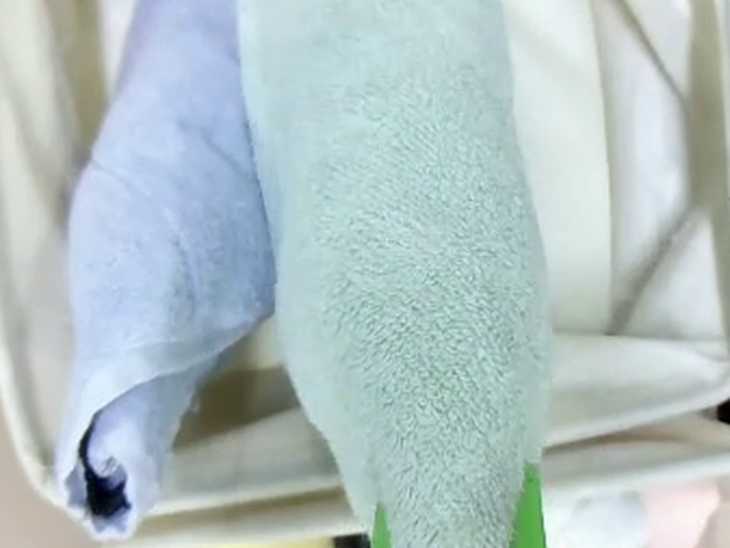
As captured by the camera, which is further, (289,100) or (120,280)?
(120,280)

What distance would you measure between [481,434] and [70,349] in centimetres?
19.1

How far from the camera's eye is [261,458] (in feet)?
0.877

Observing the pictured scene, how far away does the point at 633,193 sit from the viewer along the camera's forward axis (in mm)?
368

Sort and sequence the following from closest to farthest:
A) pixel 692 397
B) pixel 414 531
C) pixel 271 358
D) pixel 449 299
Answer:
pixel 414 531 → pixel 449 299 → pixel 692 397 → pixel 271 358

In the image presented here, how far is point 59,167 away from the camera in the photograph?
28.5cm

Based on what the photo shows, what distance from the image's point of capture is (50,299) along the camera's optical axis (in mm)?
265

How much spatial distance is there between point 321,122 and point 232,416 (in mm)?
167

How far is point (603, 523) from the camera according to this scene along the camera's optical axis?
263 mm

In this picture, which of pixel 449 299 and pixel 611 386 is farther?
pixel 611 386

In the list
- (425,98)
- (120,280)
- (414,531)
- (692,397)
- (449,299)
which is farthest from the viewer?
(692,397)

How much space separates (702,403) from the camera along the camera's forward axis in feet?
0.912

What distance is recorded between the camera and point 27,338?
0.251 meters

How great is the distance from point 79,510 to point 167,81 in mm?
144

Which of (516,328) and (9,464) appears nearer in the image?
(516,328)

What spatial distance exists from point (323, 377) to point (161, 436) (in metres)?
0.079

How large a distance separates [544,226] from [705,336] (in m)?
0.103

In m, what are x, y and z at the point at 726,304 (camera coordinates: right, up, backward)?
(0.147, -0.012, -0.298)

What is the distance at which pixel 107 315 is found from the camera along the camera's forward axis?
0.663 ft

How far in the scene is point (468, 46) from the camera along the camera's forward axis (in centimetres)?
17.7

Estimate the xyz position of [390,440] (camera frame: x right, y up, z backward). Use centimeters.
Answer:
(0.4, -2.7, -12.6)

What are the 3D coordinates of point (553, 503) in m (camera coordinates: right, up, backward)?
(0.064, -0.079, -0.258)

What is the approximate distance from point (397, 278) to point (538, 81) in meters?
0.260
